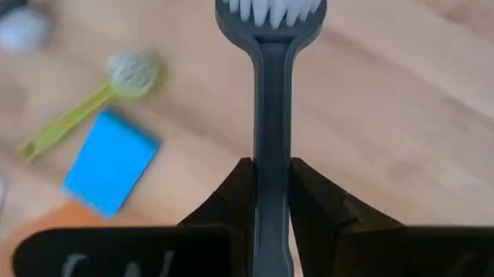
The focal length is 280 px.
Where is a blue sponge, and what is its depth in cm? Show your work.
Location: (118, 149)
Endpoints: (82, 147), (136, 182)
Size in pixels = √((136 - 82)² + (182 - 147)²) = 64 px
True size ≈ 6.2 cm
Depth = focal length × true size / size in pixels = 280 × 6.2 / 64 = 27.1 cm
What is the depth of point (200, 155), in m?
0.272
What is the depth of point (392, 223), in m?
0.060
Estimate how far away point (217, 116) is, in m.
0.259
